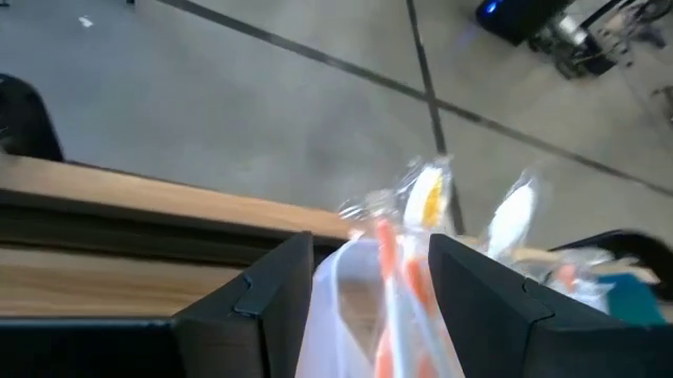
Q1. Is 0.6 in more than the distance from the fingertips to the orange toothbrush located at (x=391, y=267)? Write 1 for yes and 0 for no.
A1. 0

